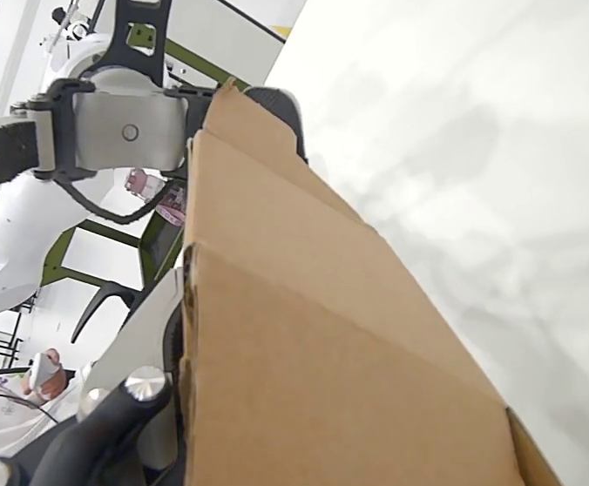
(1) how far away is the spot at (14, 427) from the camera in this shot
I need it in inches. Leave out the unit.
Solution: 28.3
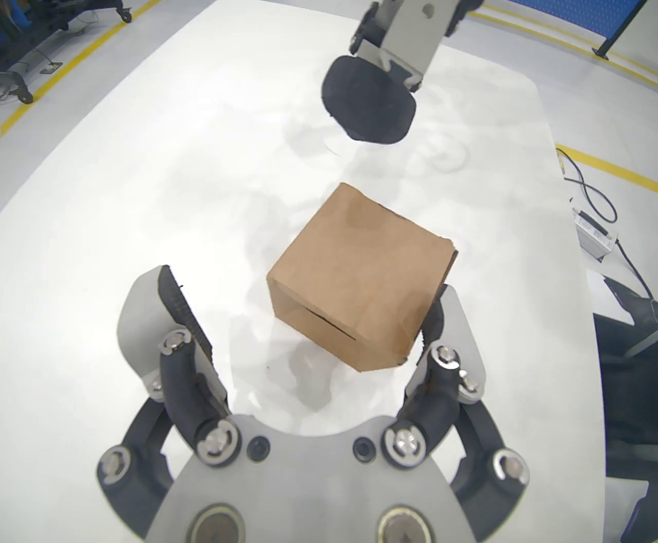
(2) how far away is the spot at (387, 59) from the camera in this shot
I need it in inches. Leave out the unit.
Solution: 4.0
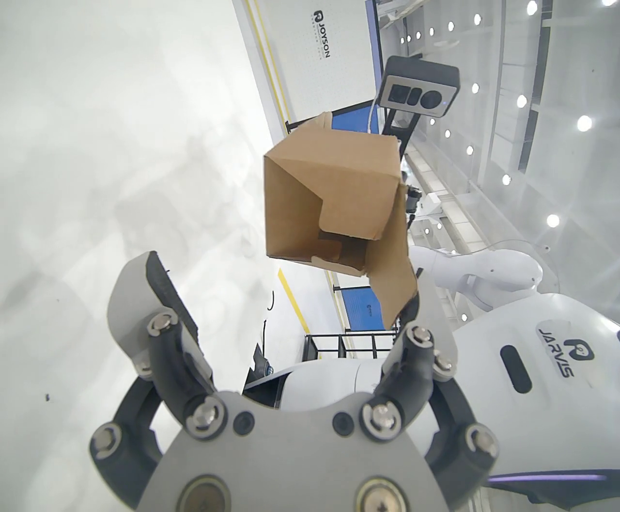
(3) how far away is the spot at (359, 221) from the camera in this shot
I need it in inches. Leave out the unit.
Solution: 5.6
